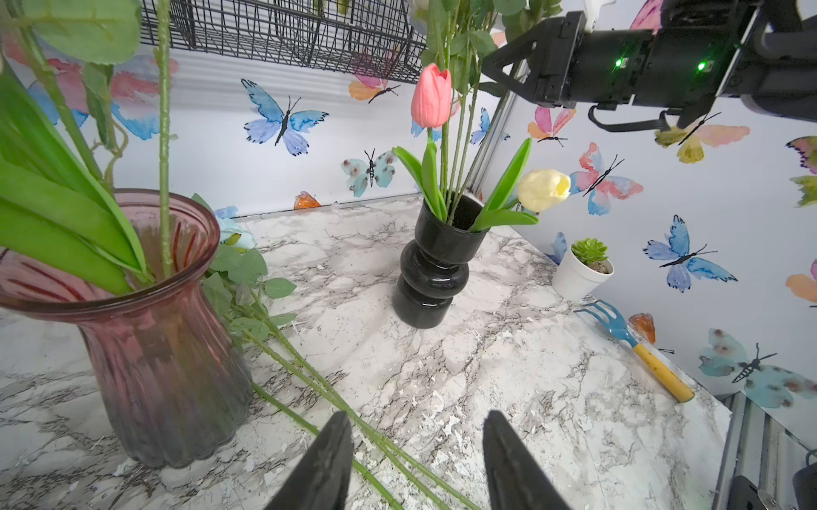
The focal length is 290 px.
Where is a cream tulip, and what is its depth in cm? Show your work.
Pixel: (543, 190)
Endpoints: (535, 170), (552, 206)
Size in the image = √((552 - 535)² + (206 - 170)²) = 40 px
True size ≈ 3.1 cm
Distance = focal length × true size / size in the image = 290 × 3.1 / 40 = 22.5 cm
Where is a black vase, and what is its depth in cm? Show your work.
Pixel: (435, 257)
Endpoints: (411, 325), (463, 196)
Size in the image = √((463 - 411)² + (325 - 196)²) = 139 px
True size ≈ 19.5 cm
Distance = focal length × true size / size in the image = 290 × 19.5 / 139 = 40.7 cm
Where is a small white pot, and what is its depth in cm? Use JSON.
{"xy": [574, 282], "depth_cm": 57.9}
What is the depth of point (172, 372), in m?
0.197
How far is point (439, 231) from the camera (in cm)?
34.9
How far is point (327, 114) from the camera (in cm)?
52.3
